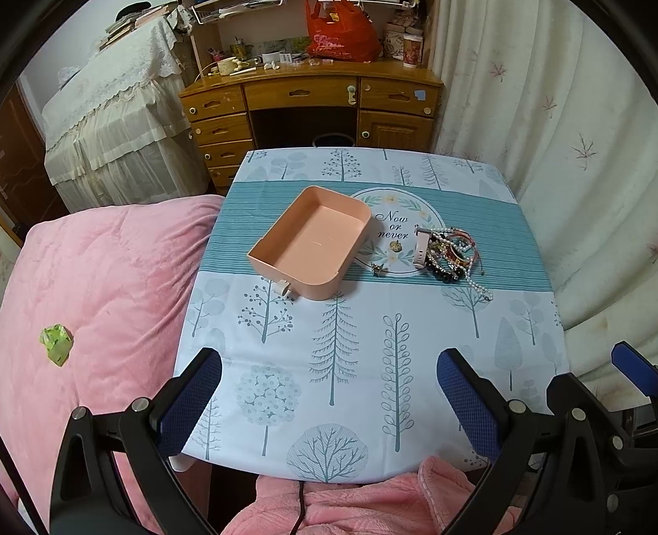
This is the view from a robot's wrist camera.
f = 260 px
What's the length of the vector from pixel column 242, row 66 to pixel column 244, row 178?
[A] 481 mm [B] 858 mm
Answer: [B]
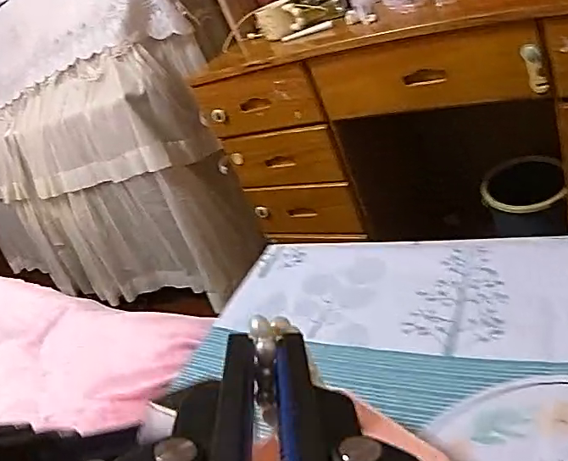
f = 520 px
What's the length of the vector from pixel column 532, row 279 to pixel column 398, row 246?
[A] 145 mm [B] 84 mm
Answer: [A]
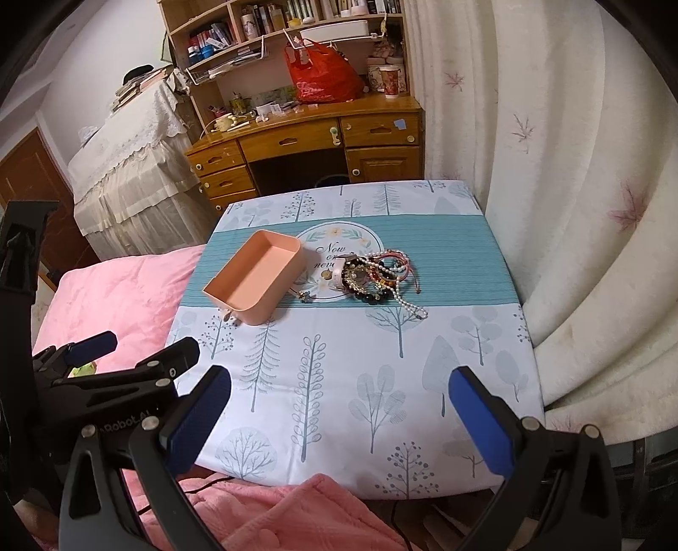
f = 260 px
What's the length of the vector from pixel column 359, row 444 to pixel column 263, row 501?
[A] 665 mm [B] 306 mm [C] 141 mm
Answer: [C]
